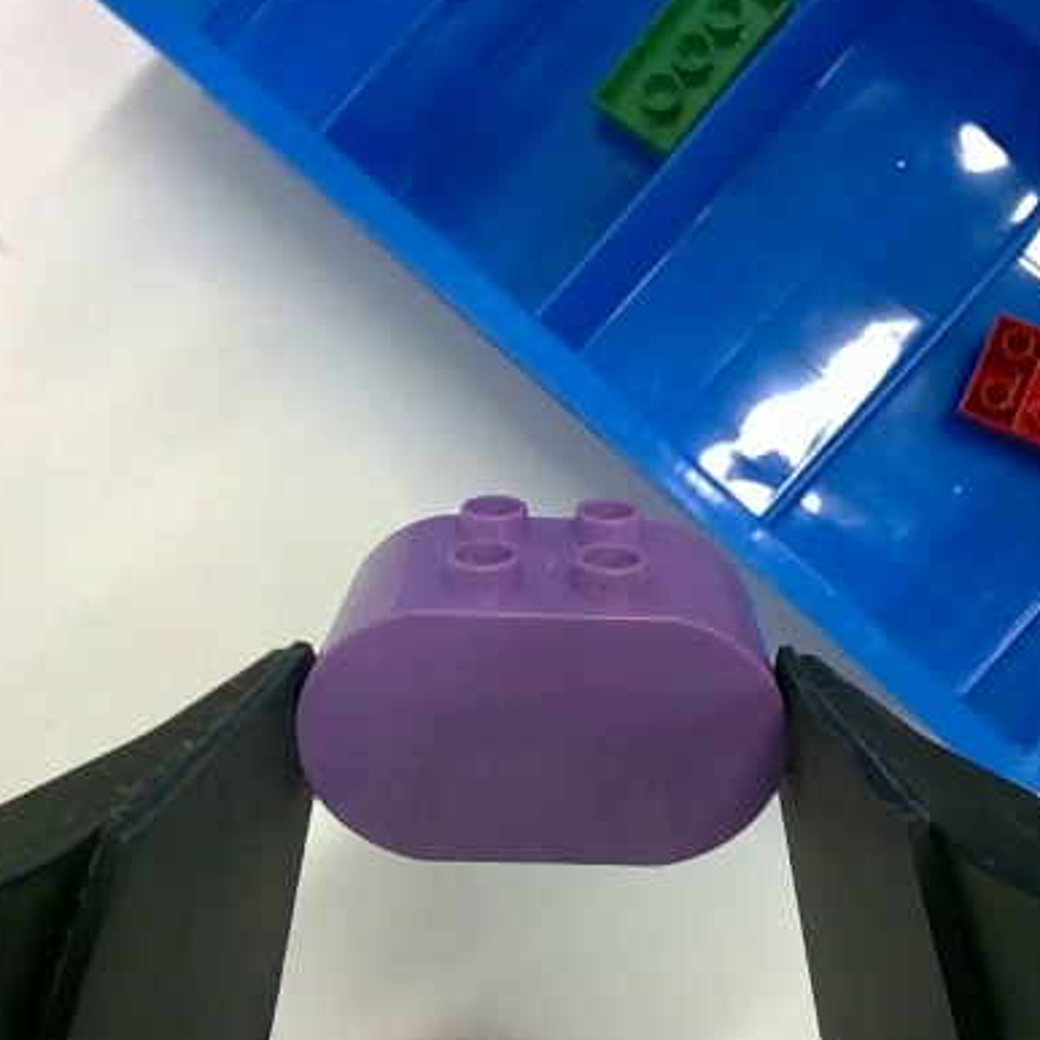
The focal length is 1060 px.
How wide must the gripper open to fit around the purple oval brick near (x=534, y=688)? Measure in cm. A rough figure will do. 6 centimetres
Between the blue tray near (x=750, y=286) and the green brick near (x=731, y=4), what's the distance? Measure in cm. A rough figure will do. 9 centimetres
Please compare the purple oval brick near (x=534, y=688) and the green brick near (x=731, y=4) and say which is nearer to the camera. The purple oval brick
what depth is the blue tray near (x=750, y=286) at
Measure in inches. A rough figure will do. 13 inches
